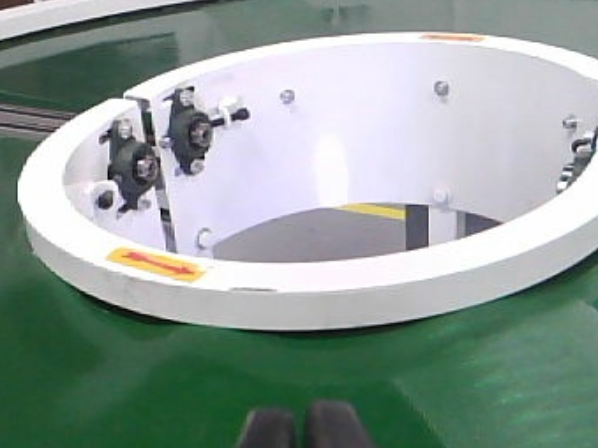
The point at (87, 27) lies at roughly 152 centimetres from the camera.
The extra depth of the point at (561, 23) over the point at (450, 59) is 18 centimetres.
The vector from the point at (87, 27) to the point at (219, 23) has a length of 24 centimetres.
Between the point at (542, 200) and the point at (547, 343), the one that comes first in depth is the point at (547, 343).
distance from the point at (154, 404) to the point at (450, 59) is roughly 69 centimetres
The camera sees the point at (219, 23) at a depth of 145 centimetres.
